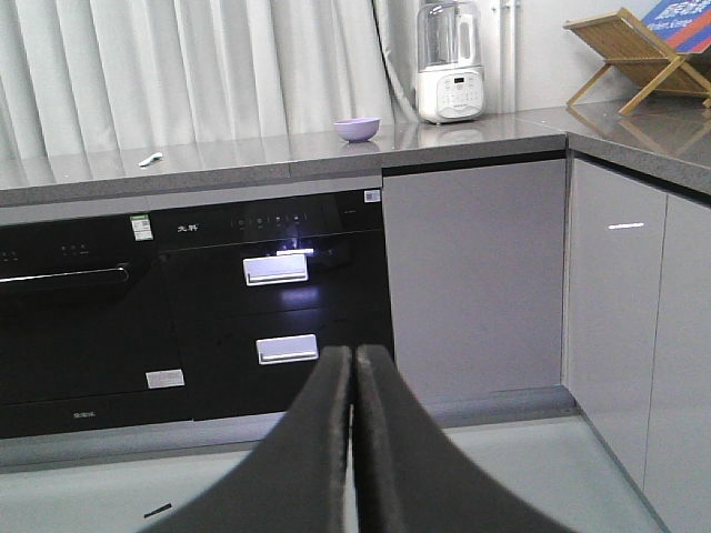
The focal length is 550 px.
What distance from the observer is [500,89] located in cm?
185.6

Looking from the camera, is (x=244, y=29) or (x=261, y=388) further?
(x=244, y=29)

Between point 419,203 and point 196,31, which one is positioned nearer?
point 419,203

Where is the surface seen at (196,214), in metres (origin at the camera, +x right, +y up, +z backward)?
(-0.397, 0.084, -1.383)

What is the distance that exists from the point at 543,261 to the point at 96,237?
116.7 cm

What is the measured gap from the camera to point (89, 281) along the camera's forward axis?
144.8 centimetres

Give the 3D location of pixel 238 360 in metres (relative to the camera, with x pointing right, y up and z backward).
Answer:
(-0.322, -0.305, -1.520)

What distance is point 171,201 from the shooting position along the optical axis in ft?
4.50

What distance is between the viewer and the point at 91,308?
147.4 cm

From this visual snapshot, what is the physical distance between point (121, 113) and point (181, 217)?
79.3 centimetres

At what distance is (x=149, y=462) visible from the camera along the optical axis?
64.67 inches

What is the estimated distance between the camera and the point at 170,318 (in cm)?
147.0

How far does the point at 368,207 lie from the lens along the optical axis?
4.544ft

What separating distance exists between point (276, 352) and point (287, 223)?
37.3 cm

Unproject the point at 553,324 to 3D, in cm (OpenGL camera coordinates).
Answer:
(54.8, -21.2, -155.6)

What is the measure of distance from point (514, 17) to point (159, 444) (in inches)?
69.01

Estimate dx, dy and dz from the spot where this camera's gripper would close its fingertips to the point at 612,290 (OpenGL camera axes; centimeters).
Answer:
(56.0, -6.1, -110.6)

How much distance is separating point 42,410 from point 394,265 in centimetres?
107.8

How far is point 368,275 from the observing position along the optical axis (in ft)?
4.78

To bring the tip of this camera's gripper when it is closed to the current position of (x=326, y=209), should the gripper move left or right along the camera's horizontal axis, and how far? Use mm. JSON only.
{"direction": "left", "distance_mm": 75}

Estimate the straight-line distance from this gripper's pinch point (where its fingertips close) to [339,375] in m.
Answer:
0.02

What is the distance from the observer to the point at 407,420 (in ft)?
0.29

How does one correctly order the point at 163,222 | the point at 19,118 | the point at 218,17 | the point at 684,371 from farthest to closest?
1. the point at 19,118
2. the point at 218,17
3. the point at 163,222
4. the point at 684,371

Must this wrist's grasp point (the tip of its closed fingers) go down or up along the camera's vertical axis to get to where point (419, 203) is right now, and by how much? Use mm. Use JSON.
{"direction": "up", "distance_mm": 142}

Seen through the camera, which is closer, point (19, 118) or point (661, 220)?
point (661, 220)

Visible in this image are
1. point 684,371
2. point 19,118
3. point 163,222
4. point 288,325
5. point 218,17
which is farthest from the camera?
point 19,118

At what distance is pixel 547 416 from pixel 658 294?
2.448 ft
